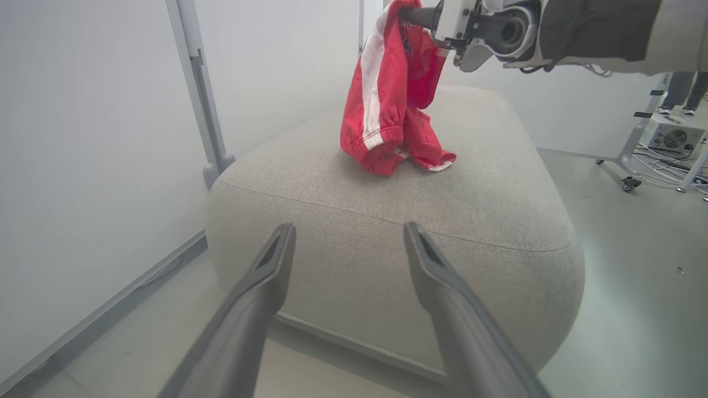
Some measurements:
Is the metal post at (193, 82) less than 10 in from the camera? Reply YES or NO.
NO.
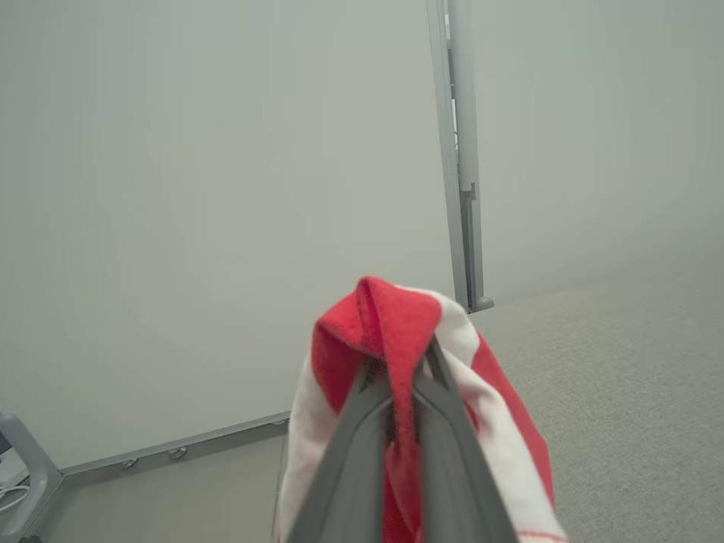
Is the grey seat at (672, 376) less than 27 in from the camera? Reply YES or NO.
YES.
